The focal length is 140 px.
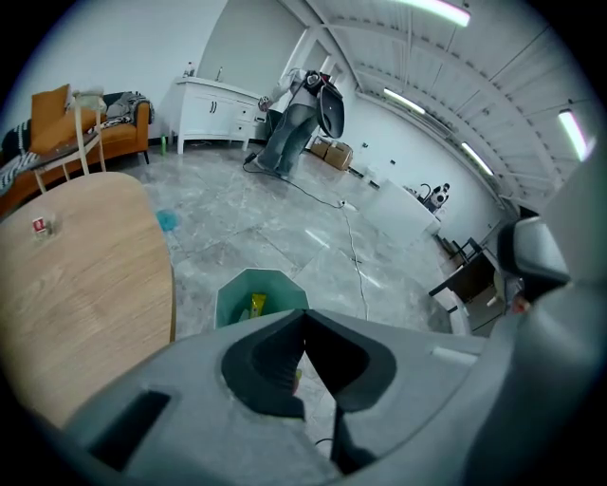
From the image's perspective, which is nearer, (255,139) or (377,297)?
(377,297)

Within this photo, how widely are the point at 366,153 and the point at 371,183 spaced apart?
109.5cm

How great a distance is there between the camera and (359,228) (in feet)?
4.913

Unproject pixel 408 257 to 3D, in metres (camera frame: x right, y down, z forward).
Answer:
(1.324, 0.254, 1.556)

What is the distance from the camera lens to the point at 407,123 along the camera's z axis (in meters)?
3.259

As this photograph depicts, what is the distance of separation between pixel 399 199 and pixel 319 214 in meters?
1.015

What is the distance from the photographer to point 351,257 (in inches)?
41.78

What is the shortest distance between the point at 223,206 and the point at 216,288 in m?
0.575

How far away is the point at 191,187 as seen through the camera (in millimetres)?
871

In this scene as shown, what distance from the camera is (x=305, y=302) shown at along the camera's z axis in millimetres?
359

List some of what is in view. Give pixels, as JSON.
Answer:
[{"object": "orange sofa", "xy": [120, 138]}]

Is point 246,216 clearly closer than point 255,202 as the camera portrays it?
Yes

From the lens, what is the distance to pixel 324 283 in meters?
0.790

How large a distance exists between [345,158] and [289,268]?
3.805 metres

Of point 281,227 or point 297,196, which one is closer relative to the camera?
point 281,227

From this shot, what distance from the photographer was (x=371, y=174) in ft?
14.394

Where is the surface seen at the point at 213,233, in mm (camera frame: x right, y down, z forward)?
(-485, -25, 711)

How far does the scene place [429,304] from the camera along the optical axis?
1061 millimetres
